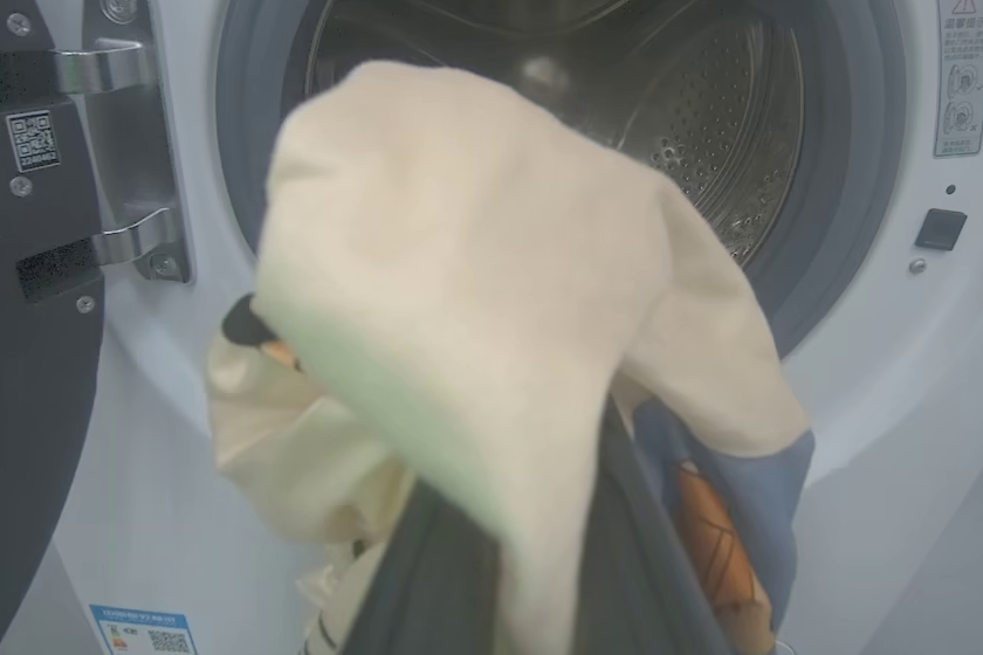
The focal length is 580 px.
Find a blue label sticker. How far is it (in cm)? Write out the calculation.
Pixel: (145, 636)
Edges: (103, 639), (192, 639)
Size in the image = 192 - 103 = 89 px
Real size ≈ 6.4 cm
Distance from the camera = focal length × real size / size in the image = 580 × 6.4 / 89 = 41.7 cm
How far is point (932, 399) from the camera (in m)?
0.329
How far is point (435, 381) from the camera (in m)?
0.069
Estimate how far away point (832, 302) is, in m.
0.318
